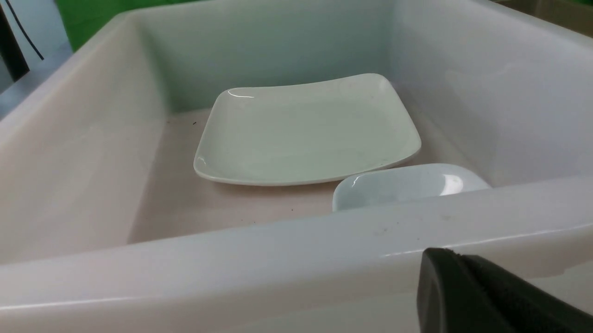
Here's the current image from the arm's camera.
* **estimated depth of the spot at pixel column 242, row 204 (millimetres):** 400
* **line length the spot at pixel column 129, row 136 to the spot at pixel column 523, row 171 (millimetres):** 369
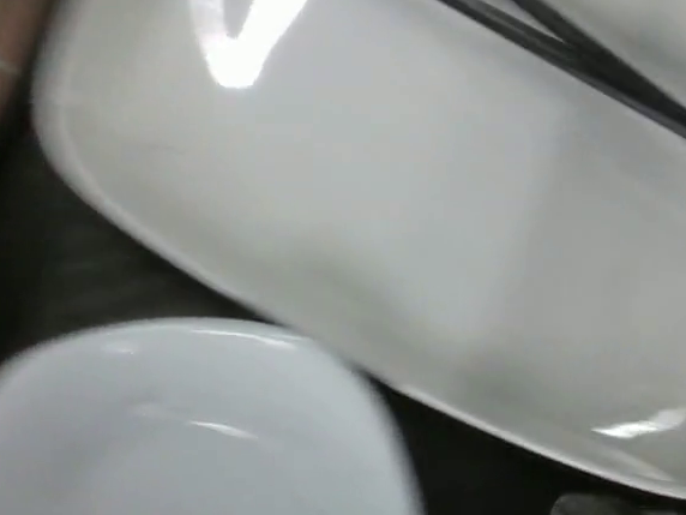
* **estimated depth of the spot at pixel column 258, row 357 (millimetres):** 308
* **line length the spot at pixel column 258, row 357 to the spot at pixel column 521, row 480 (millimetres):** 87
